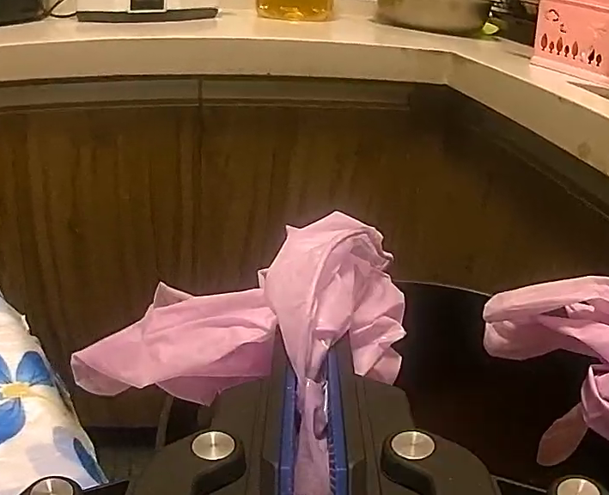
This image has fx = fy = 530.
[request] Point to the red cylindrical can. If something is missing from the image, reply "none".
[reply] none
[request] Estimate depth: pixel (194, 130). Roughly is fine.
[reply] Maybe 0.69 meters.
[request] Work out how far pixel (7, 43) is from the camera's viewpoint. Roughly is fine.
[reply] The depth is 0.57 meters.
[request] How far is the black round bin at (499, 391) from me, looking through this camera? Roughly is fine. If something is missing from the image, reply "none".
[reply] Depth: 0.30 meters.
